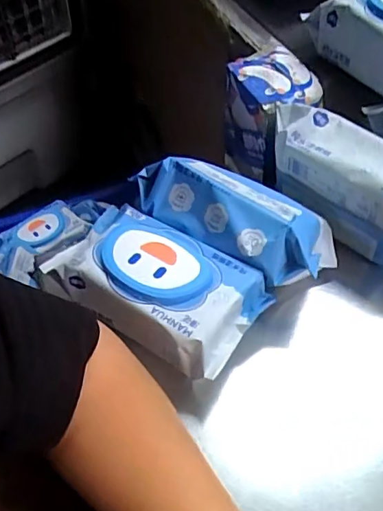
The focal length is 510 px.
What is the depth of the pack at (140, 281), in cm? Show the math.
Edges: (41, 263), (221, 371)
True size ≈ 19.5 cm
Size in the image = sqrt((221 - 41)^2 + (371 - 263)^2) = 210 px
Distance = focal length * true size / size in the image = 510 * 19.5 / 210 = 47.4 cm
